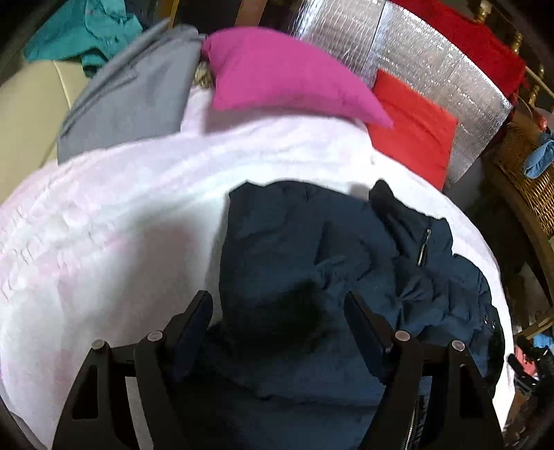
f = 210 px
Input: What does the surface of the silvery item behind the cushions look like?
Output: It looks shiny, with a fine, shimmering texture.
Input: What is the distance between the camera and the dark navy padded jacket at (311, 263)? (Unit: meters)
Output: The z-distance from the camera to the dark navy padded jacket at (311, 263) is 0.161m.
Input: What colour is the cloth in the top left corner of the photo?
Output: Teal green
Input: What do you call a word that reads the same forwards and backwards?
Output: A palindrome
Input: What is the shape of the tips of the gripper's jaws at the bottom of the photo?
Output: They are narrow, with rounded ends.
